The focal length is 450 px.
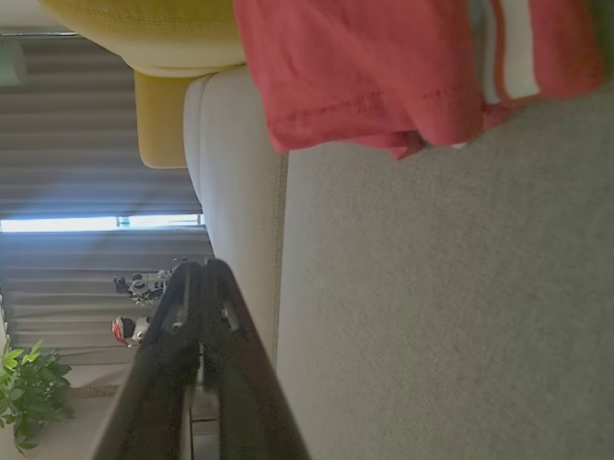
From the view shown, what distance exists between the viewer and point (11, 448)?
2971mm

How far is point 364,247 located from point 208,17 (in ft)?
1.319

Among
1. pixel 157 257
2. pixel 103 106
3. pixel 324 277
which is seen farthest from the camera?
pixel 157 257

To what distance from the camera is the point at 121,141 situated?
3606 millimetres

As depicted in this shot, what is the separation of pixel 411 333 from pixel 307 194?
16.3 cm

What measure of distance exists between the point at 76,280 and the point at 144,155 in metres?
1.670

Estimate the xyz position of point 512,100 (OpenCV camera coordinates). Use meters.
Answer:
(0.060, -0.039, 0.155)

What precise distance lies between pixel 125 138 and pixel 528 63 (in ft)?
12.718

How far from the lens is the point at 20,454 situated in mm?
2939

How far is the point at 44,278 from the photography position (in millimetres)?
3735

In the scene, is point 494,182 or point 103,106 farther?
point 103,106

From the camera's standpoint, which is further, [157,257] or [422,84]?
[157,257]

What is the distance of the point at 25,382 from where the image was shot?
313.9 centimetres

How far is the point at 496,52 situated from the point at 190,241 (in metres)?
4.017

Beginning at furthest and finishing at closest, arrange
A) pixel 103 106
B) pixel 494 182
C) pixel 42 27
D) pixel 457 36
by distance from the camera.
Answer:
pixel 103 106
pixel 42 27
pixel 494 182
pixel 457 36

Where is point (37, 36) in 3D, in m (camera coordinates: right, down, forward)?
(-2.073, -1.533, 3.184)

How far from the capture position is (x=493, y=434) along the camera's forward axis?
0.604 ft

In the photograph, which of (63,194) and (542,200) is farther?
(63,194)

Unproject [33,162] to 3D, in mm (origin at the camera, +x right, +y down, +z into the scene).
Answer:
(-2275, -582, 3434)

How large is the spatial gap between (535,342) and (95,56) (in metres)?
3.882

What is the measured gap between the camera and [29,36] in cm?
316.8

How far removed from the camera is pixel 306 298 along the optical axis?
1.217 ft

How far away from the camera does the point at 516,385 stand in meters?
0.174
